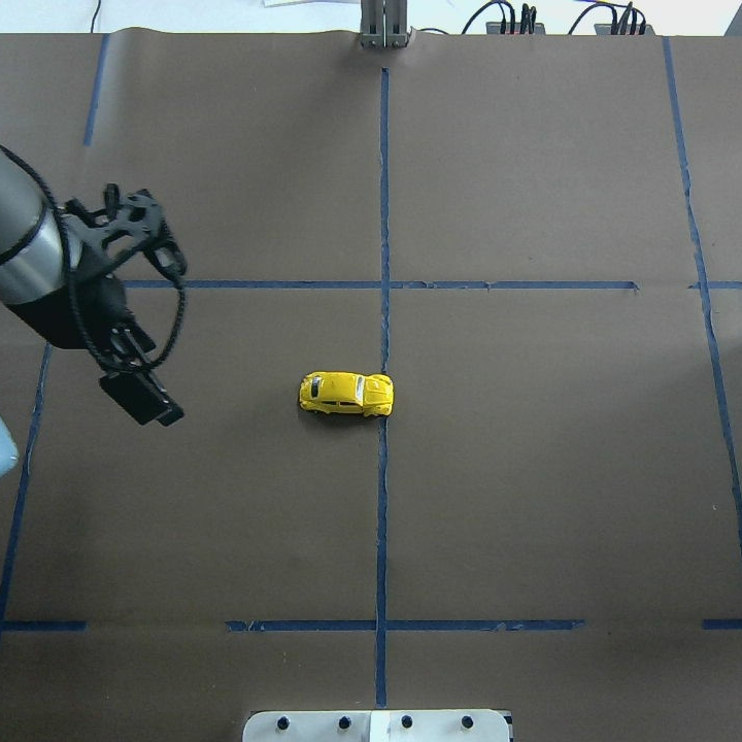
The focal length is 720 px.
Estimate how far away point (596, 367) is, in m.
0.861
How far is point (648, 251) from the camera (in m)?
0.919
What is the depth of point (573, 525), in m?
0.794
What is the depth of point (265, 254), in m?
0.907
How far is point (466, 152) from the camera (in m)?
0.976
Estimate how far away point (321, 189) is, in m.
0.944
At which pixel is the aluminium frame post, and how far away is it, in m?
(382, 23), 0.989 m
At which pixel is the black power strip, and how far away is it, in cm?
(630, 24), 112.6 cm
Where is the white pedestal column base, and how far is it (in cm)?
(316, 724), 70.8 cm
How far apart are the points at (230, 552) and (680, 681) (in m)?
0.489
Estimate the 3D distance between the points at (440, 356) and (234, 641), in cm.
38.9
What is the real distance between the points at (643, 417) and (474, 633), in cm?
31.3
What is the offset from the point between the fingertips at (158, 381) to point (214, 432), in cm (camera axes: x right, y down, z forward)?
1.6, 6.0, 14.5
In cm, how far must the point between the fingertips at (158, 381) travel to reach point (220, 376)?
17.2
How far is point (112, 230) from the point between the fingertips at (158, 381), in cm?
18.3
